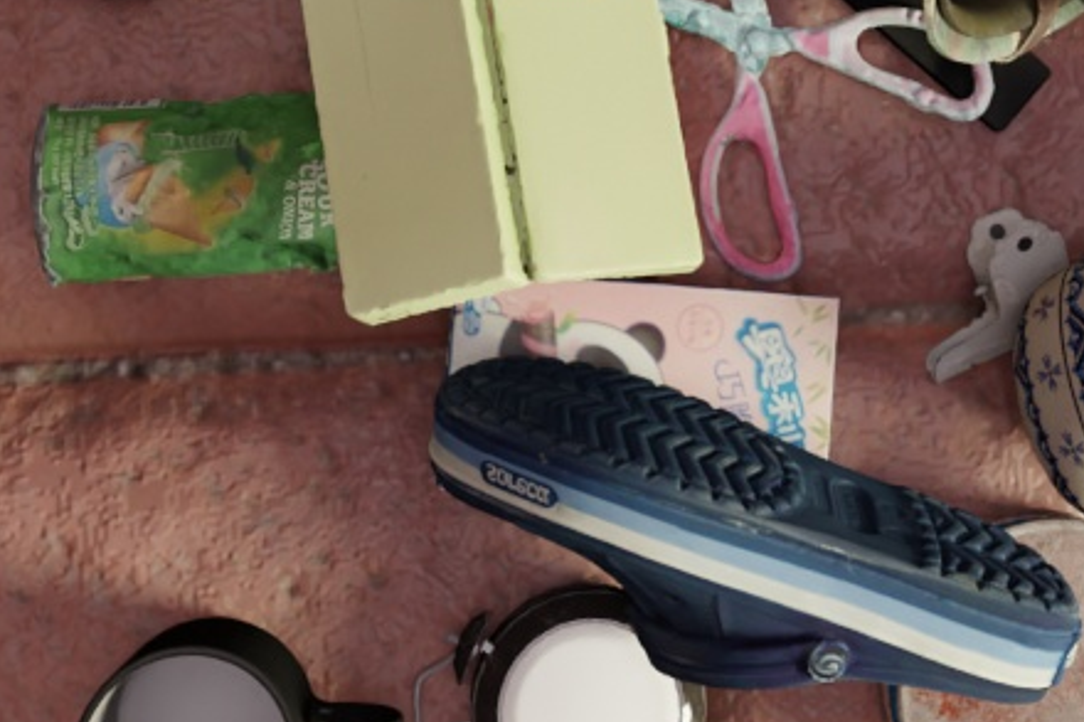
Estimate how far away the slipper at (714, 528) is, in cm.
82.6
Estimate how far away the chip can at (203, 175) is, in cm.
86.9
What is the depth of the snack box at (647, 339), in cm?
89.6
